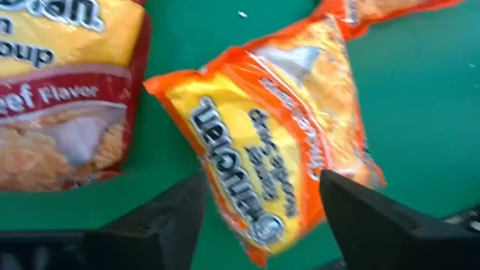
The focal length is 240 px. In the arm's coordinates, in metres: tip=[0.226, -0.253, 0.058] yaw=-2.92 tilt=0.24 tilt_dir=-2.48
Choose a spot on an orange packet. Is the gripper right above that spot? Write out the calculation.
Orange packet: at (274, 150)
Where the gripper would land: (252, 163)
Offset right in the image ≈ 0.012 m
Offset up in the image ≈ 0.007 m
Image right, in the arm's axes = (cos(yaw), sin(yaw)) = (cos(-2.92), sin(-2.92)) = (-0.976, -0.220)
Image up, in the arm's axes = (-sin(yaw), cos(yaw)) = (0.220, -0.976)
Move = offset right × image right + offset up × image up = 0.012 × (-0.976, -0.220) + 0.007 × (0.220, -0.976) = (-0.010, -0.009) m
Target = tip + move = (0.226, -0.253) + (-0.010, -0.009) = (0.216, -0.262) m
Length of the move = √((-0.010)² + (-0.009)²) = 0.013 m
Lined up (within 0.02 m)? 0.013 < 0.02, so yes
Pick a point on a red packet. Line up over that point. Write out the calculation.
Red packet: at (64, 97)
Where the gripper would land: (252, 163)
Offset right in the image ≈ -0.090 m
Offset up in the image ≈ 0.036 m
Image right, in the arm's axes = (cos(yaw), sin(yaw)) = (cos(-2.92), sin(-2.92)) = (-0.976, -0.220)
Image up, in the arm's axes = (-sin(yaw), cos(yaw)) = (0.220, -0.976)
Move = offset right × image right + offset up × image up = -0.090 × (-0.976, -0.220) + 0.036 × (0.220, -0.976) = (0.096, -0.015) m
Target = tip + move = (0.226, -0.253) + (0.096, -0.015) = (0.322, -0.268) m
Length of the move = √(0.096² + (-0.015)²) = 0.097 m
Lined up before moving (within 0.02 m)? 0.097 ≥ 0.02, so no
